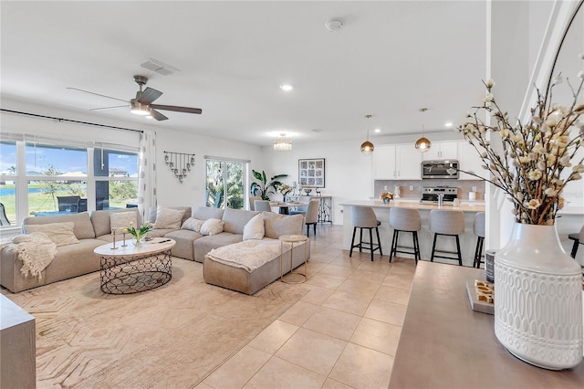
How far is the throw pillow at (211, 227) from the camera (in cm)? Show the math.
Edges: (200, 227), (223, 227)
Physical size ~ 40.9 cm
Apparent size = 223 - 200 = 23 px
Focal length ~ 260 px
Depth = focal length * physical size / apparent size = 260 * 40.9 / 23 = 462.3 cm
